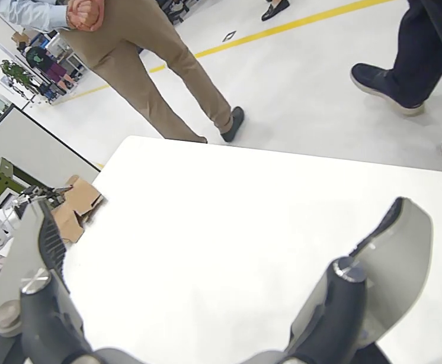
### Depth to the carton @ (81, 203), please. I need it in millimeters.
680

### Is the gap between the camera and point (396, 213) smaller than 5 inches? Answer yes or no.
yes

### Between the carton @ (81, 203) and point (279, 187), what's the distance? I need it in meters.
0.521

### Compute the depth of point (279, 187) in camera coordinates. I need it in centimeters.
39.6

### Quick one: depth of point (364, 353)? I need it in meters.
0.079

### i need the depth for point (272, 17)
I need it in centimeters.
232.1

